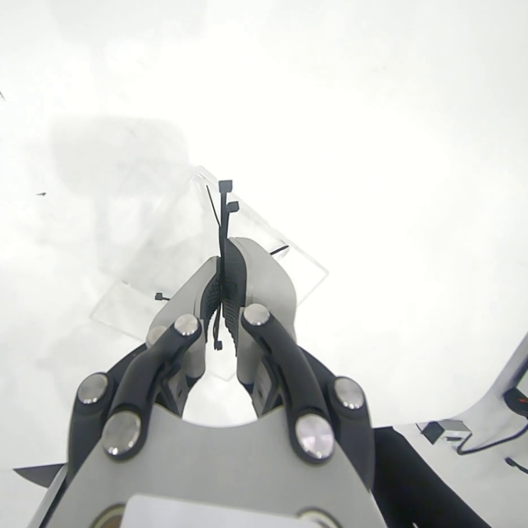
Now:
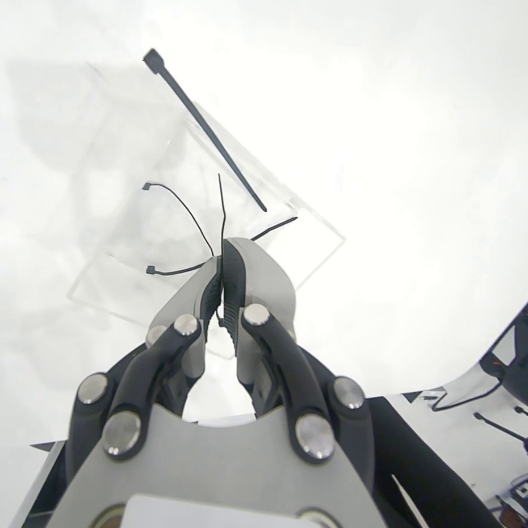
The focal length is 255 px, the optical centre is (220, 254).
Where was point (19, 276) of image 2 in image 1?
[50, 298]
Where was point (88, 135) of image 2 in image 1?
[118, 181]
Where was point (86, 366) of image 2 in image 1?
hidden
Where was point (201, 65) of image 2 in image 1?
[211, 126]
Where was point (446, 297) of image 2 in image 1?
[445, 323]
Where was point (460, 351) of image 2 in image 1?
[468, 379]
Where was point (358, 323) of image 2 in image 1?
[360, 348]
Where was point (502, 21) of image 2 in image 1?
[463, 85]
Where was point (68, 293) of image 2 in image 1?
[90, 314]
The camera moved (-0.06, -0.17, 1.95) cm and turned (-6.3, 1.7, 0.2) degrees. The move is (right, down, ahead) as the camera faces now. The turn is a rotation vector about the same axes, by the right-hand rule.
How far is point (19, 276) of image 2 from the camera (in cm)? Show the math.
Match in image 1: (50, 298)
Lens distortion: small
With the camera's turn undone = (50, 298) rotated by (6.3, -1.7, -0.2) degrees = (41, 271)
Shift in x = 41 − 19 = 22 px
Pixels from centre = 41 − 220 = -179 px
Depth = (focal length × move right − pixels from centre × move ahead) / shift = (255 × (-0.06) − (-179) × 1.95) / 22 = (-15.3 − (-349.05)) / 22 = 333.75 / 22 = 15.2 cm
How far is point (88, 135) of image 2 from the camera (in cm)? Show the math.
Match in image 1: (118, 181)
Lens distortion: small
With the camera's turn undone = (118, 181) rotated by (6.3, -1.7, -0.2) degrees = (105, 149)
Shift in x = 105 − 88 = 17 px
Pixels from centre = 105 − 220 = -115 px
Depth = (focal length × move right − pixels from centre × move ahead) / shift = (255 × (-0.06) − (-115) × 1.95) / 17 = (-15.3 − (-224.25)) / 17 = 208.95 / 17 = 12.3 cm
